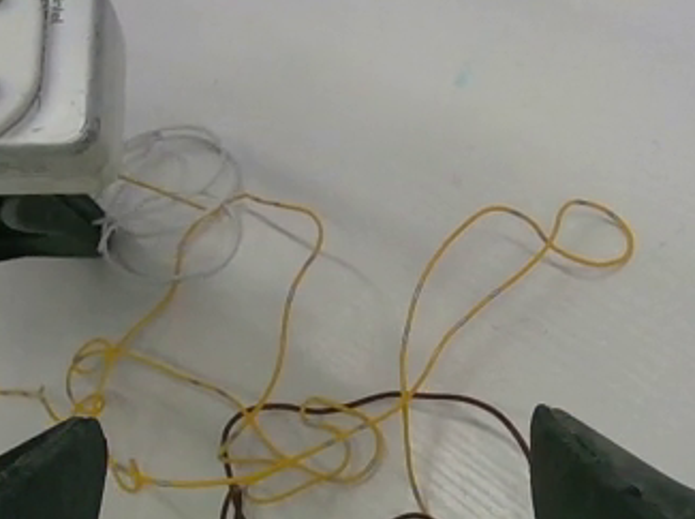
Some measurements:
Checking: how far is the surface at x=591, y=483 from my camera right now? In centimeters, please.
Somewhere near 11 cm.
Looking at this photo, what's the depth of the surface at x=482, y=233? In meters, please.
The camera is 0.29 m from the surface at x=482, y=233.
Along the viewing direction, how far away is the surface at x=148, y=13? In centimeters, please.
I'd say 38 cm.
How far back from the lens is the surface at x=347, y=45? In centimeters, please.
The surface at x=347, y=45 sits about 34 cm away.
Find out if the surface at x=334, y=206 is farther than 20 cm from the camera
yes
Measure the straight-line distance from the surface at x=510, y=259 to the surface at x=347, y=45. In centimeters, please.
Straight line: 12 cm.
